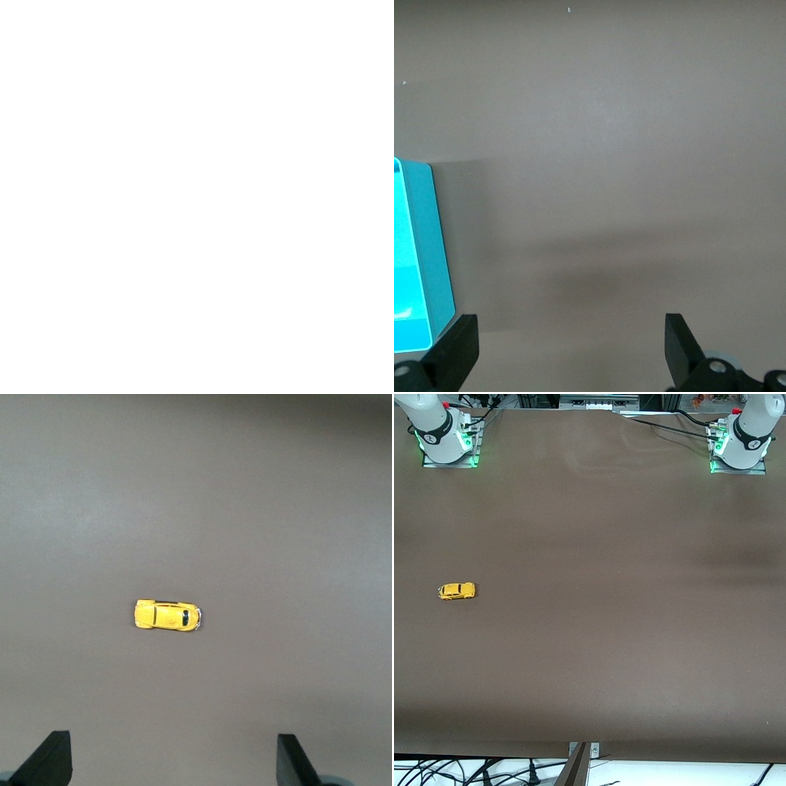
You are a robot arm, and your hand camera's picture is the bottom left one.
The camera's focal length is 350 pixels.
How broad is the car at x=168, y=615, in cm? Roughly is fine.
4
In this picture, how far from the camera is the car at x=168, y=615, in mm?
563
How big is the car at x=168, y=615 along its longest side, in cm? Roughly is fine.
11
